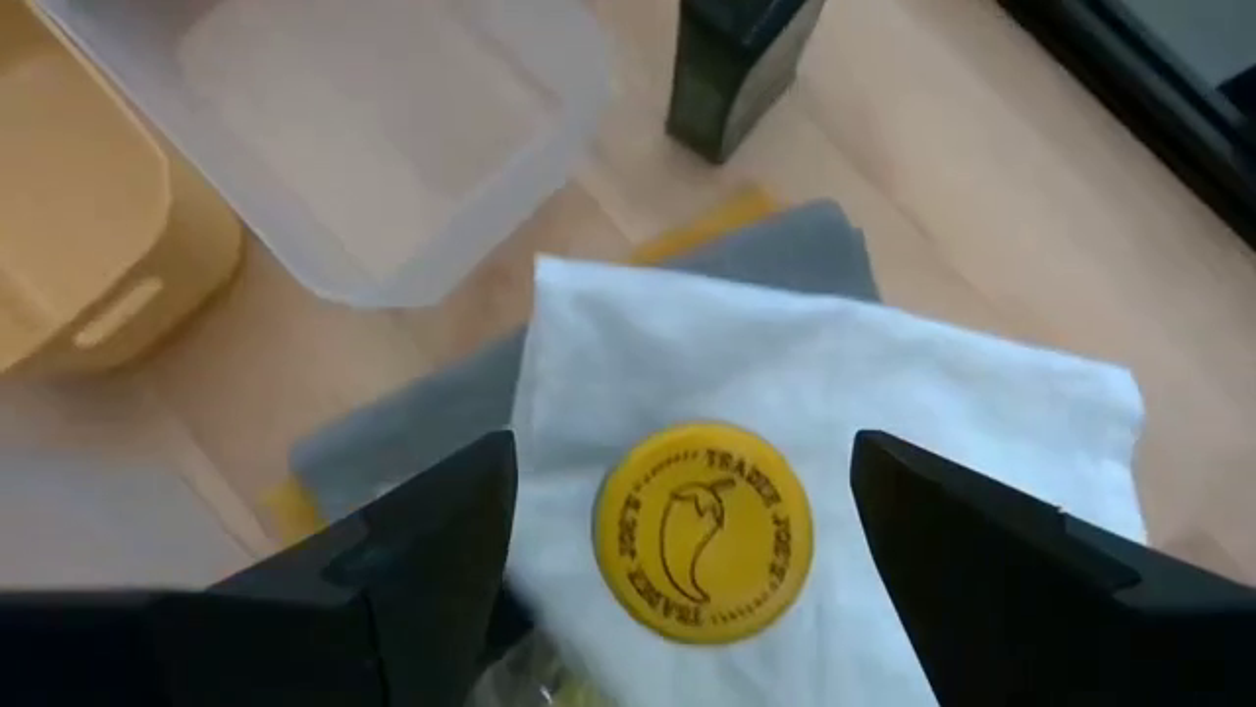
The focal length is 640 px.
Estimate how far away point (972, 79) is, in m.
0.27
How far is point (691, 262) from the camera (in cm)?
24.4
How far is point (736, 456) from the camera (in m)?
0.13
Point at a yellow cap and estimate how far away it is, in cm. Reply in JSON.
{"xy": [705, 531], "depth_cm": 12.9}
